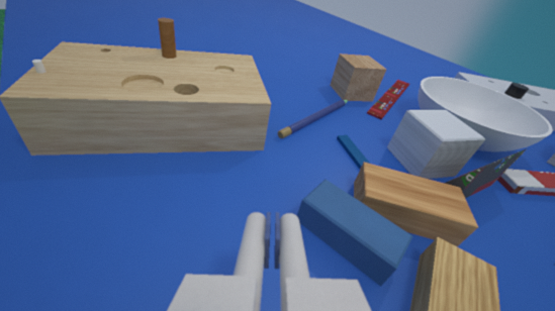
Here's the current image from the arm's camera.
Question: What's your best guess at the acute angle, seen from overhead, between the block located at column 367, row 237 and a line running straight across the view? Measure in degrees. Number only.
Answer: 40

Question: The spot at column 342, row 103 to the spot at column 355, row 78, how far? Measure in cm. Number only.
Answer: 3.9

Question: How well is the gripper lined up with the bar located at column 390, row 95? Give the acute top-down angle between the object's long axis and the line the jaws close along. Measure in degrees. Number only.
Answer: 56

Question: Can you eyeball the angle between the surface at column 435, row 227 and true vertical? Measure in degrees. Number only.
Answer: 0

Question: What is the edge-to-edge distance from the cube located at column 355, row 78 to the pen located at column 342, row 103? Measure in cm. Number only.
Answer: 0.6

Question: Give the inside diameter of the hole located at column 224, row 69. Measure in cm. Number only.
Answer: 1.9

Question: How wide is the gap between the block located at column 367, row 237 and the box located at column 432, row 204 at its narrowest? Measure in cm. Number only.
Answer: 0.6

